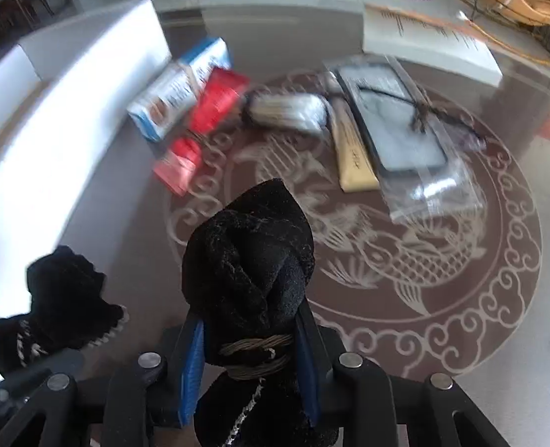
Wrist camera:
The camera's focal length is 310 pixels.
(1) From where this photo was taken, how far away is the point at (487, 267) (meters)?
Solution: Approximately 0.204 m
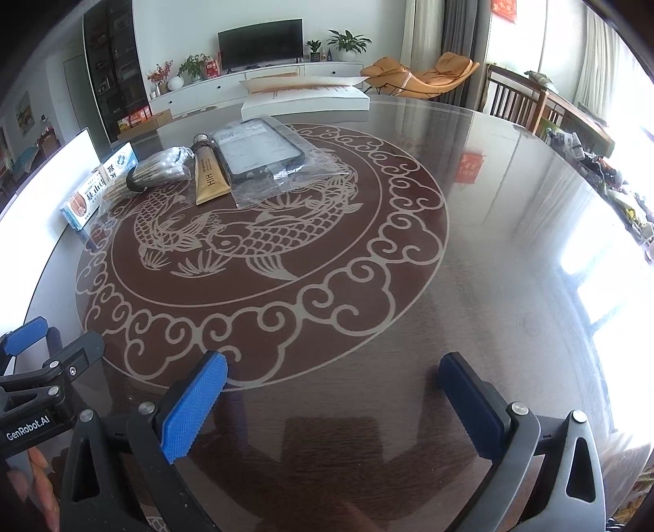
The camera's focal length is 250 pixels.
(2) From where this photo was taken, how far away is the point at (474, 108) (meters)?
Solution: Approximately 1.587 m
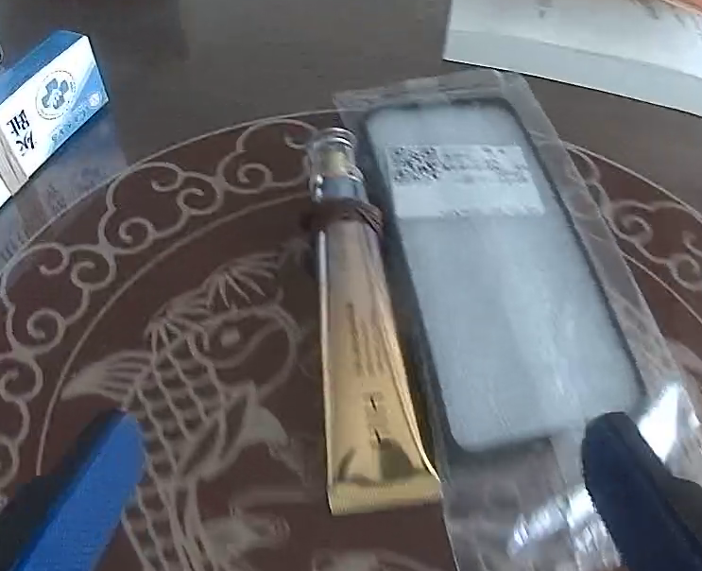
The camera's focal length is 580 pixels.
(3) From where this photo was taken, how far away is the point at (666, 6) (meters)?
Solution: Approximately 0.294 m
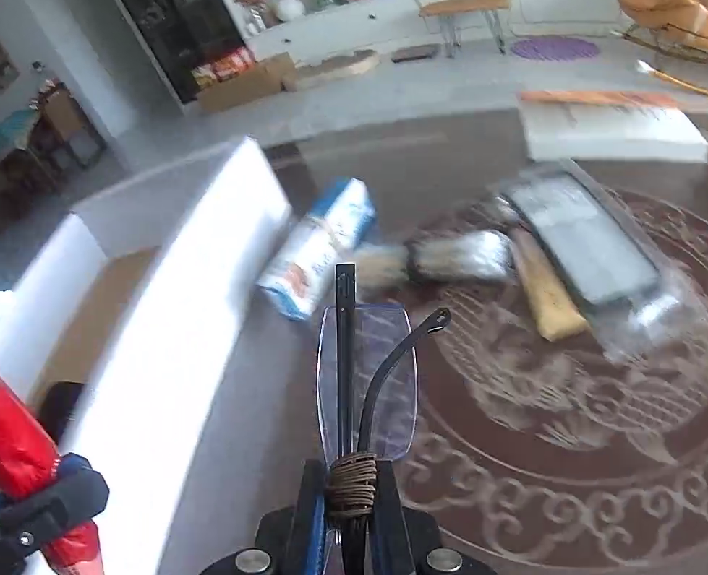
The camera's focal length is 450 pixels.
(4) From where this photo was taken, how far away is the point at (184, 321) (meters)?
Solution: Approximately 0.315 m
